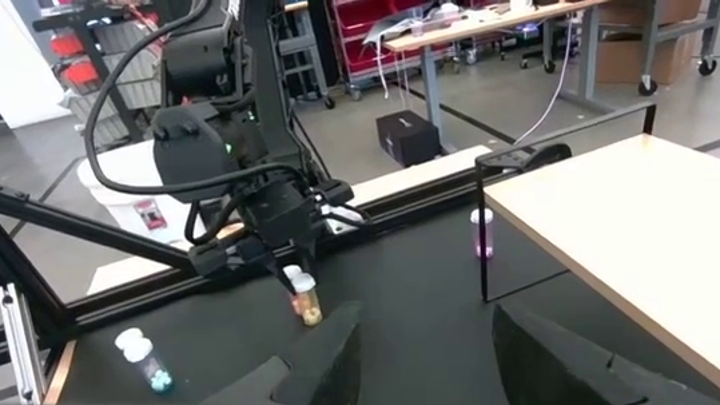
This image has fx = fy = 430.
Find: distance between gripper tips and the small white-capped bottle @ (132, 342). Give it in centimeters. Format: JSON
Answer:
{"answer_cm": 44}
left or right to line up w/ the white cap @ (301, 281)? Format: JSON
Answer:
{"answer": "left"}
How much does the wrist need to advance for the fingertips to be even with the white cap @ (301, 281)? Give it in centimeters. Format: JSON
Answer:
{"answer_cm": 35}
